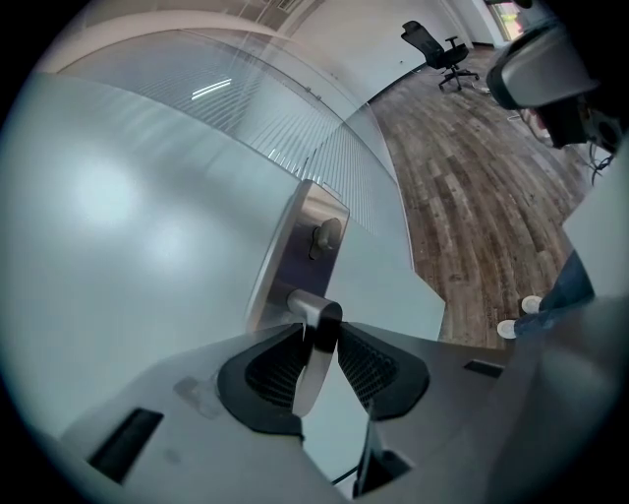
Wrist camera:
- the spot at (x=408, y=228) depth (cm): 106.0
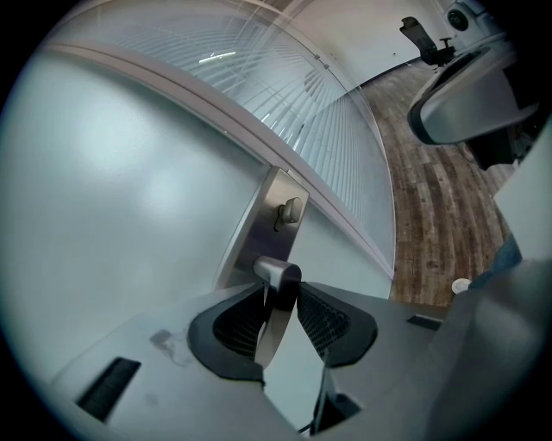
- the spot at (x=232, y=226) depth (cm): 15.0
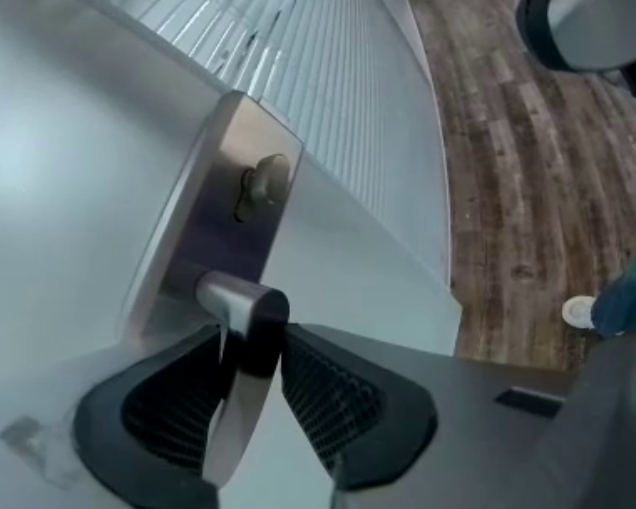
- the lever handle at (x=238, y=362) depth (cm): 9.6
